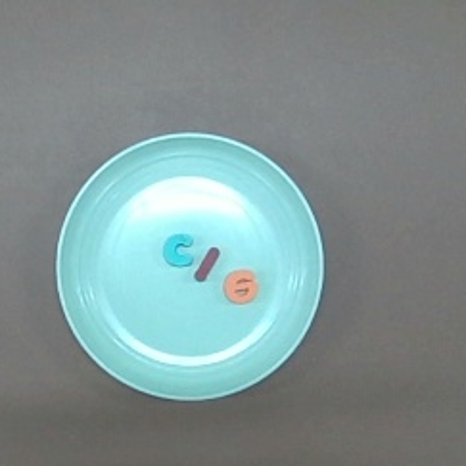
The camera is 57.2 cm above the table.
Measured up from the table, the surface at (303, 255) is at 1.8 cm.
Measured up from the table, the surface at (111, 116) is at 0.0 cm.
